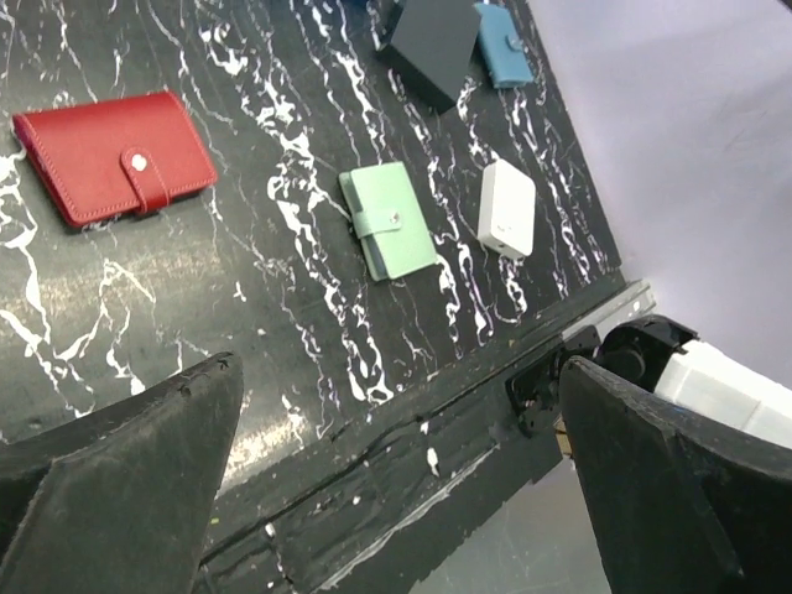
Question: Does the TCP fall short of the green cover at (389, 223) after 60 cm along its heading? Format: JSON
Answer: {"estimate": false}

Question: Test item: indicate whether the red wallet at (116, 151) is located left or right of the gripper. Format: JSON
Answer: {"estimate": "left"}

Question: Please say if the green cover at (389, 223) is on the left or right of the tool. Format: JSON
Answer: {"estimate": "left"}

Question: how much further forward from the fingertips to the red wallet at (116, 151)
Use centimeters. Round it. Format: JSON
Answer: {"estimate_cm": 22}

